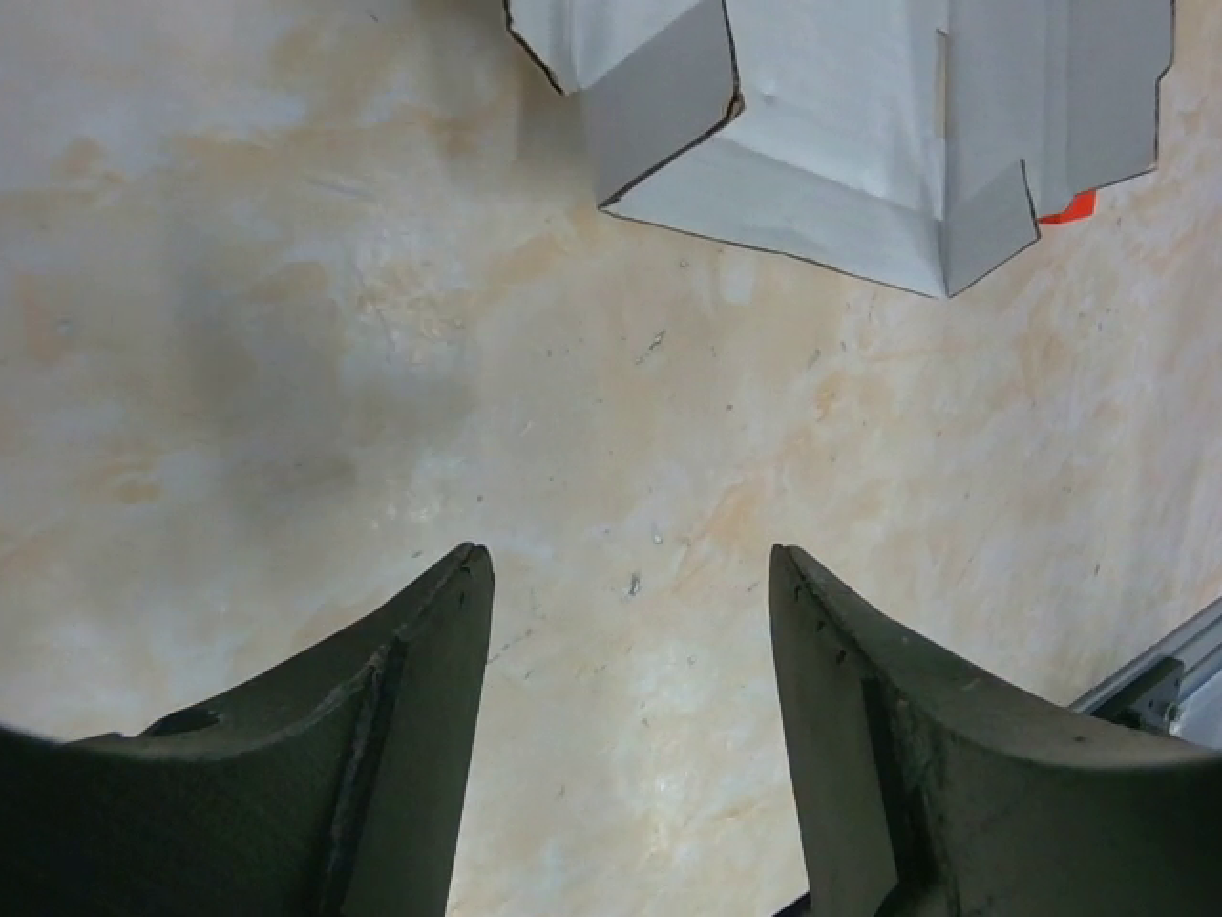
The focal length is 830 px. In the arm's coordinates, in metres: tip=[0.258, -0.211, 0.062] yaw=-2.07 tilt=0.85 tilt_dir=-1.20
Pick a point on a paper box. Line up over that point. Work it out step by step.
Paper box: pixel (860, 134)
Going straight down, the gripper lands at: (498, 498)
Error right in the image ~ 0.094 m
Error up in the image ~ 0.083 m
Image right, in the arm's axes = (cos(yaw), sin(yaw)) = (cos(-2.07), sin(-2.07)) = (-0.479, -0.878)
Image up, in the arm's axes = (-sin(yaw), cos(yaw)) = (0.878, -0.479)
Move = error right * image right + error up * image up = 0.094 * (-0.479, -0.878) + 0.083 * (0.878, -0.479) = (0.028, -0.122) m
New position = tip + move = (0.258, -0.211) + (0.028, -0.122) = (0.286, -0.333) m
Distance to move = sqrt(0.028**2 + (-0.122)**2) = 0.125 m
Lined up to begin with (within 0.02 m)? 0.125 >= 0.02, so no
